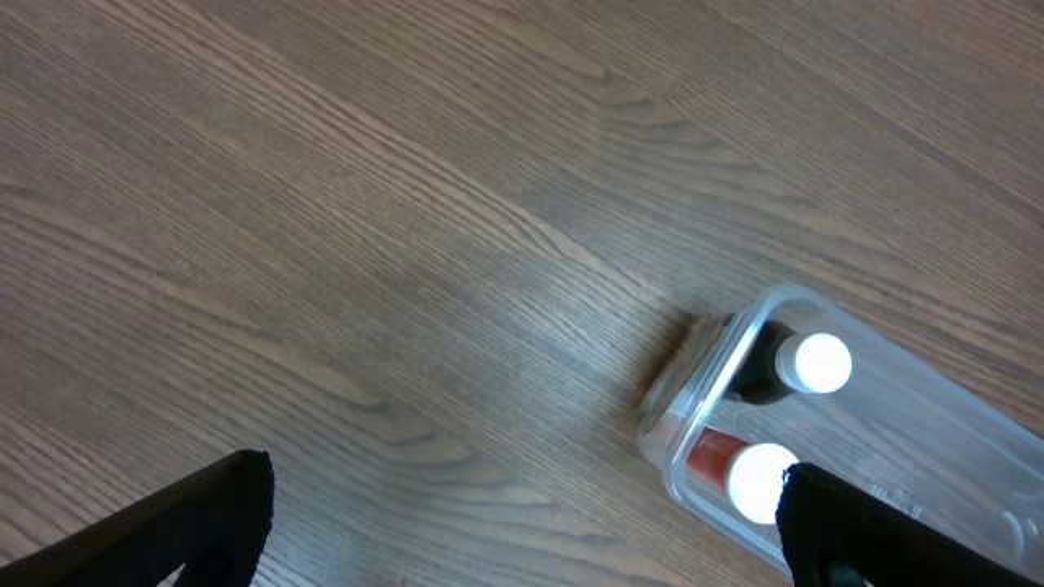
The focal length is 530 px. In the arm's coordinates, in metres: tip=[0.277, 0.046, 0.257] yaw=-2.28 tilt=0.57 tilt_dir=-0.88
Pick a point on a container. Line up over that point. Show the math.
Container: pixel (901, 432)
Going straight down, the gripper lands at: (478, 385)
Gap right in the picture ~ 0.307 m
Gap up in the picture ~ -0.035 m
Picture right, in the arm's axes = (cos(yaw), sin(yaw)) = (cos(-2.28), sin(-2.28)) = (-0.651, -0.759)
Picture up, in the arm's axes = (-sin(yaw), cos(yaw)) = (0.759, -0.651)
Move = gap right * picture right + gap up * picture up = 0.307 * (-0.651, -0.759) + (-0.035) * (0.759, -0.651) = (-0.226, -0.210) m
New position = tip + move = (0.277, 0.046) + (-0.226, -0.210) = (0.051, -0.164) m
Length of the move = sqrt((-0.226)**2 + (-0.210)**2) = 0.309 m
Lined up before the move (within 0.02 m)? 0.309 >= 0.02, so no
